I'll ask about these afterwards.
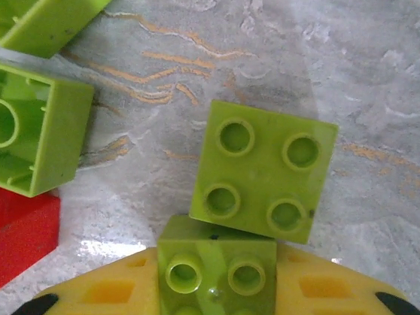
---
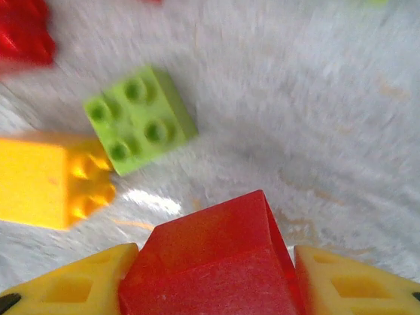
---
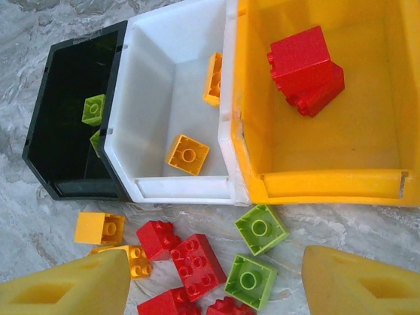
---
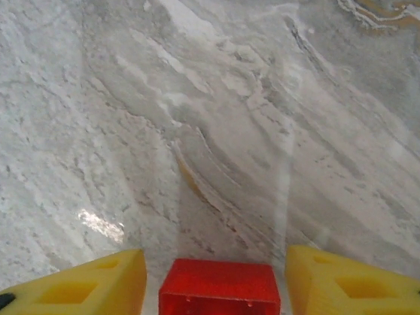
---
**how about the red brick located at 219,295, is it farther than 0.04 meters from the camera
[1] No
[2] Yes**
2

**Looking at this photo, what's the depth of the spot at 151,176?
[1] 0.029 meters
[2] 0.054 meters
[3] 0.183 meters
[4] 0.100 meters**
4

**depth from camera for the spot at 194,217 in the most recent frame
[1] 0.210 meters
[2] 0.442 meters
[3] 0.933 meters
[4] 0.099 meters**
4

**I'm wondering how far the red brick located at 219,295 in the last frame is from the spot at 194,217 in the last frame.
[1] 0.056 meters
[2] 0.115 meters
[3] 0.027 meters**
3

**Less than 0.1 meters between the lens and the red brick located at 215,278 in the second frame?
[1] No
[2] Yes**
2

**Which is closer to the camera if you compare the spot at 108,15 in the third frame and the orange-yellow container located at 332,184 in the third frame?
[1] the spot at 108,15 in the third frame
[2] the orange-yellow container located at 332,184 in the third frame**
2

